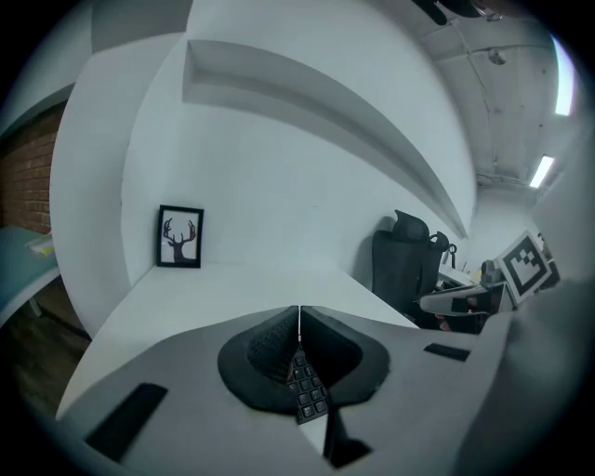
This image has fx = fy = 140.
**Question:** How far does the point at [318, 284] lie from the point of view of this shot? I need it in m. Roughly is fine. Number only.
**Answer:** 0.52

**Question:** How far does the point at [311, 208] lie from the point of view of this shot? I need it in m. Roughly is fine. Number only.
**Answer:** 0.58

**Question:** How far does the point at [294, 193] lie from the point of view of this shot? I need it in m. Roughly is fine. Number only.
**Answer:** 0.53

**Question:** How far does the point at [236, 310] lie from the point of view of this shot? I need it in m. Roughly is fine. Number only.
**Answer:** 0.30

**Question:** How far does the point at [238, 126] lie from the point of view of this shot? I need it in m. Roughly is fine. Number only.
**Answer:** 0.39

**Question:** How far does the point at [391, 174] lie from the point of view of this shot? I need it in m. Roughly is fine. Number only.
**Answer:** 0.72

**Question:** Compute the depth of the point at [301, 206] in camera coordinates. I need it in m. Roughly is fine. Number only.
**Answer:** 0.56

